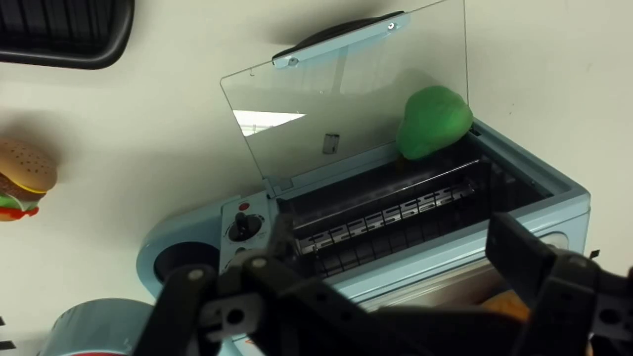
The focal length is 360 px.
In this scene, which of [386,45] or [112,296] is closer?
[386,45]

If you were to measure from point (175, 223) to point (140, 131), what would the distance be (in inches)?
4.79

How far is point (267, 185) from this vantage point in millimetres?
425

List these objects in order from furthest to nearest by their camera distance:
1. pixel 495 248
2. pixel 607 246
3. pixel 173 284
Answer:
pixel 607 246, pixel 495 248, pixel 173 284

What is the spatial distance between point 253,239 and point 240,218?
0.134 feet

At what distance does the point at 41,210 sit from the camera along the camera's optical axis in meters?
0.431

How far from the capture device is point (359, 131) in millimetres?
454

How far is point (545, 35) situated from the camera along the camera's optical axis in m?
0.433

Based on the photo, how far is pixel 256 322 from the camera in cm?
11.6

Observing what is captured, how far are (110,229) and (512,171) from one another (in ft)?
1.543

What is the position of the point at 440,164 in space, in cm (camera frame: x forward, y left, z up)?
(39.8, -13.4, 1.5)

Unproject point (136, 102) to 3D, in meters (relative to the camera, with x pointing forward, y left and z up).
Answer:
(0.385, 0.192, 0.081)

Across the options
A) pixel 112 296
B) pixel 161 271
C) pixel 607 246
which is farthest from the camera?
pixel 607 246

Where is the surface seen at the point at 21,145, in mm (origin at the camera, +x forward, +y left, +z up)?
(371, 303, 35)

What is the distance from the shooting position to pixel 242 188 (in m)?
0.467

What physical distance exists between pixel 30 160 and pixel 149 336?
15.03 inches

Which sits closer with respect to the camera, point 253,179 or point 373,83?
point 373,83

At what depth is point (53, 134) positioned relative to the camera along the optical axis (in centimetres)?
38.7

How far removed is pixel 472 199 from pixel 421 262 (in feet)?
0.462

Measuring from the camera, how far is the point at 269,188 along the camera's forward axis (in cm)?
42.6

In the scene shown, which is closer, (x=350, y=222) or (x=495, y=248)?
(x=495, y=248)

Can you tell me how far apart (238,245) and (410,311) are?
295 mm

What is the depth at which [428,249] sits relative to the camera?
297 mm
